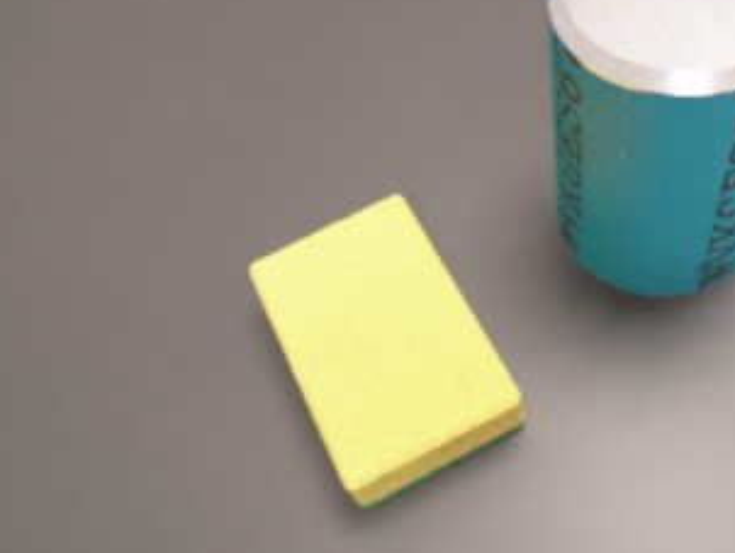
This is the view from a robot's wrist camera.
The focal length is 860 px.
the spot at <655, 388> camera range: 279 millimetres.
the sponge at <385, 354> distance to camera: 277 millimetres.
the spot at <449, 444> depth: 263 millimetres.
line length the can at <680, 86> to the sponge at <385, 354>: 123 millimetres.
3D distance between the spot at <132, 442> and the spot at <449, 444>: 118 millimetres.
far object the spot at <105, 339> vs the can at <680, 86>: The spot at <105, 339>.
